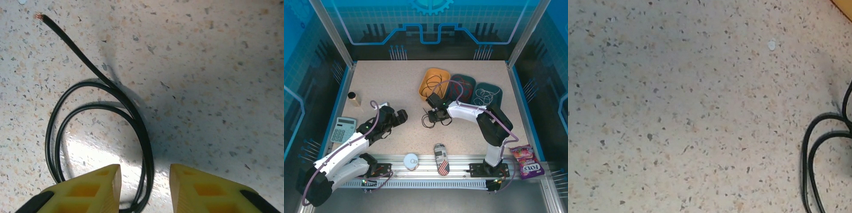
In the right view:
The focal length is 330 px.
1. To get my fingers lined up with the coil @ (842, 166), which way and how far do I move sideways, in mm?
Right 105 millimeters
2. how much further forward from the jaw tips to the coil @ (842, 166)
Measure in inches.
Roughly 5.4 inches
